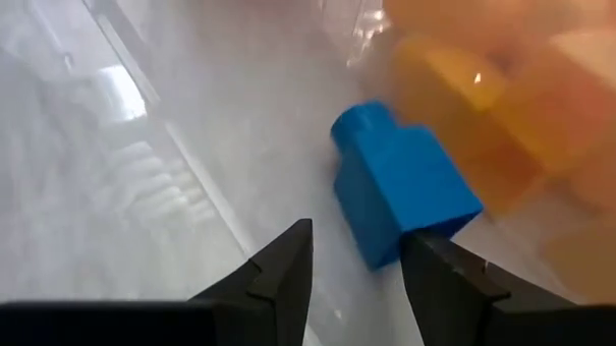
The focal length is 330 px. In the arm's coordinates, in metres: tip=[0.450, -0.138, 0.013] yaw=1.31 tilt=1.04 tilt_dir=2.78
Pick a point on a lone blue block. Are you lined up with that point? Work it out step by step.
Lone blue block: pixel (403, 183)
Going straight down, the gripper lands at: (347, 257)
Offset right in the picture ≈ 0.011 m
Offset up in the picture ≈ 0.009 m
Picture right, in the arm's axes = (cos(yaw), sin(yaw)) = (cos(1.31), sin(1.31)) = (0.258, 0.966)
Picture up, in the arm's axes = (-sin(yaw), cos(yaw)) = (-0.966, 0.258)
Move = offset right × picture right + offset up × picture up = 0.011 × (0.258, 0.966) + 0.009 × (-0.966, 0.258) = (-0.006, 0.013) m
Goal = tip + move = (0.450, -0.138) + (-0.006, 0.013) = (0.444, -0.125) m
Distance to move = √((-0.006)² + 0.013²) = 0.014 m
Lined up (within 0.02 m)? 0.014 < 0.02, so yes
